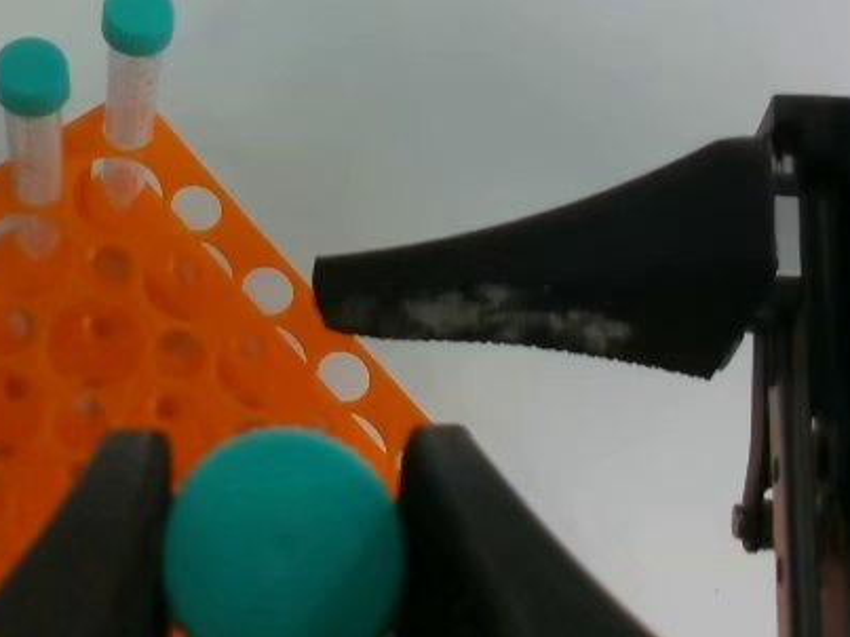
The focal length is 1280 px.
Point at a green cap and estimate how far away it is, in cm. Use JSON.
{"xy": [140, 11], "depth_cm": 36.4}
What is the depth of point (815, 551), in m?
0.198
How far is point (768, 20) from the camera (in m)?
0.546
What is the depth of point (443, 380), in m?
0.441
